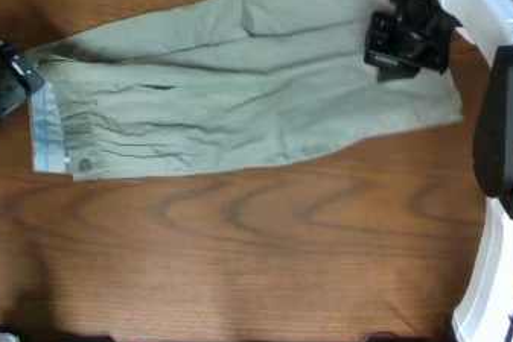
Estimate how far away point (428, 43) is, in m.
0.82
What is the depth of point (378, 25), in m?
0.88
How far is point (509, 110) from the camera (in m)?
0.53
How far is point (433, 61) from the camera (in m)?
0.86
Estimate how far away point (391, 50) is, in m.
0.86
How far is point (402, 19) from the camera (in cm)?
82.9
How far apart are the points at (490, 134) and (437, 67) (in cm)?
31.6
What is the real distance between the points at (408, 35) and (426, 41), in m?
0.02
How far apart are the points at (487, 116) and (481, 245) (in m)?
0.15
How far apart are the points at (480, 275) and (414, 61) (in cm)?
30.1
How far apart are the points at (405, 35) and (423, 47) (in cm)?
2.6
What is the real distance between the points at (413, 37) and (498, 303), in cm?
32.3
